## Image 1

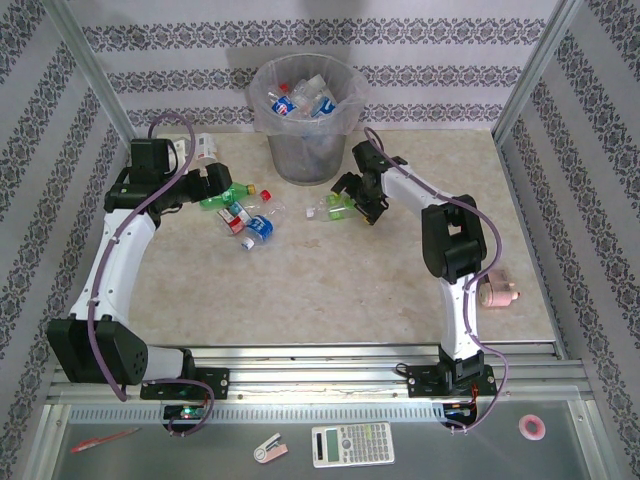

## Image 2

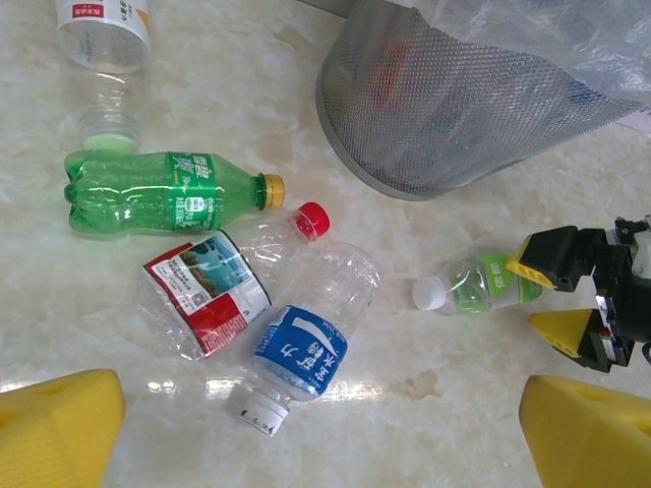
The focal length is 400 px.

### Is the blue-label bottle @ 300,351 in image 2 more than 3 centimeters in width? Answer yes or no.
Yes.

